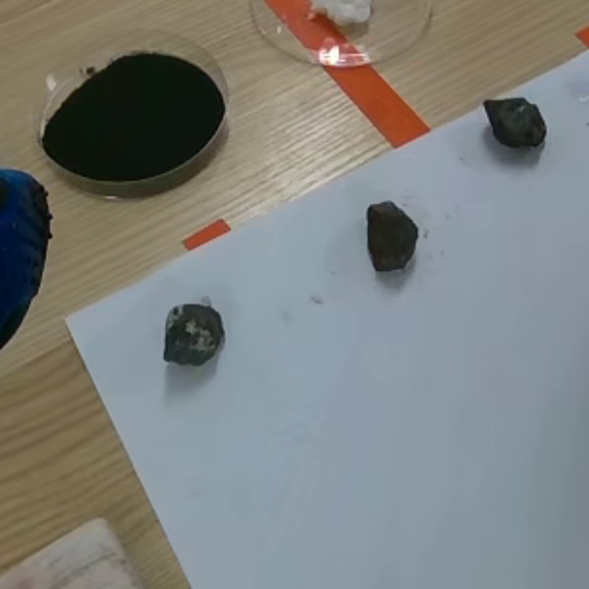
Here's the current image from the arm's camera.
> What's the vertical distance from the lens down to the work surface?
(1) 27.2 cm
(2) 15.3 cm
1
